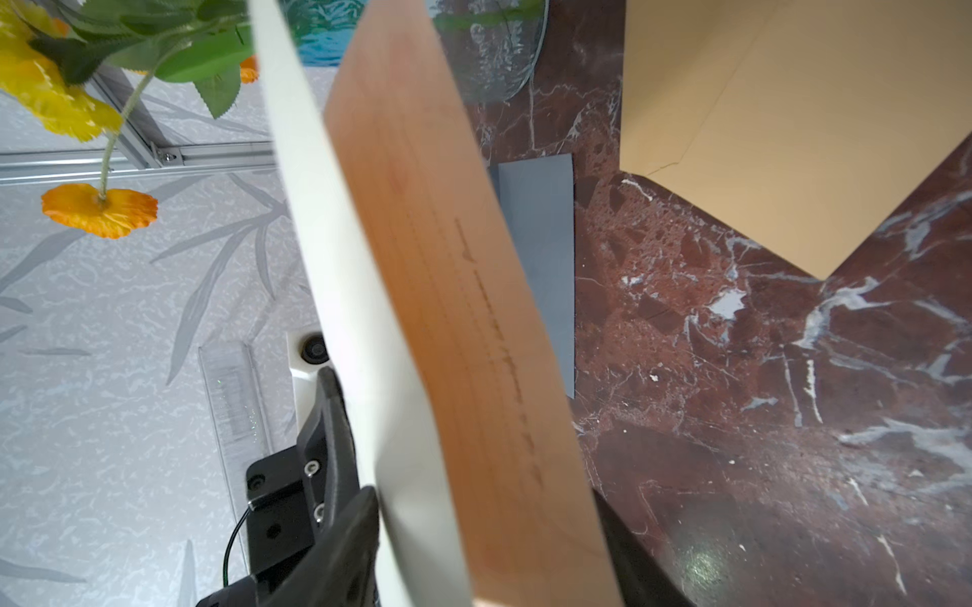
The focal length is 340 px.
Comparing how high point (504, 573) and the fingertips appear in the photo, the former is lower.
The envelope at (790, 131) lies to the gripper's right.
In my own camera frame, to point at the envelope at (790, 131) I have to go up.
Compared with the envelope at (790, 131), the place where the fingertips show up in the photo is lower.
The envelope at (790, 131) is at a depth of 16cm.
